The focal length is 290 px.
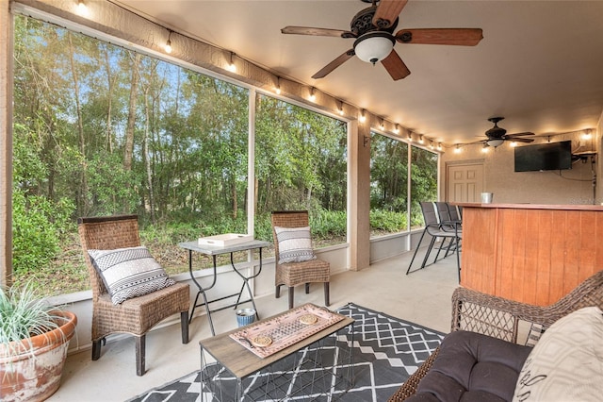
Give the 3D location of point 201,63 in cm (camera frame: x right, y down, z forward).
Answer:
(-97, -133, 281)

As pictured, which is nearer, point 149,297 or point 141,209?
point 149,297

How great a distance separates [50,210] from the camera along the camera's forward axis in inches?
84.8

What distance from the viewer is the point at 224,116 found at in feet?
10.4

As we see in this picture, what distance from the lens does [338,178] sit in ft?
14.9

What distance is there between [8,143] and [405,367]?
3.05m

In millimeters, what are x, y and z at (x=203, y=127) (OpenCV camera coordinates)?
(-1016, -753, 2980)

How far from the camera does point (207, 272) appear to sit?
9.57 feet

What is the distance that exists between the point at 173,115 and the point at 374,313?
2762 millimetres

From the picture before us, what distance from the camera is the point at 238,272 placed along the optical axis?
2965 mm

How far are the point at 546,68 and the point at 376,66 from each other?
189 centimetres

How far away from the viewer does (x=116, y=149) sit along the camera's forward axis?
8.10 ft

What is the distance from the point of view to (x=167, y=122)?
2748mm

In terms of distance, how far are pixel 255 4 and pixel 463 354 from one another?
265cm

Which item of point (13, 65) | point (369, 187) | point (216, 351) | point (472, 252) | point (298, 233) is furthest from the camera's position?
point (369, 187)

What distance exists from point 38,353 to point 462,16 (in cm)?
368

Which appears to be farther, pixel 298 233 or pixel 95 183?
pixel 298 233

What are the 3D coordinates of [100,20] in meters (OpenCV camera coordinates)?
(-1.52, -1.36, 2.19)

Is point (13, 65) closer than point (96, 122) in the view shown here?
Yes

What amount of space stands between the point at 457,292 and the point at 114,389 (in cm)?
216

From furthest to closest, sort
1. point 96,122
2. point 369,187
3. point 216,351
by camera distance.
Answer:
point 369,187, point 96,122, point 216,351

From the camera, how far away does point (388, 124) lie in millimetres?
5535

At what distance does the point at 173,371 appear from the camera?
195 centimetres
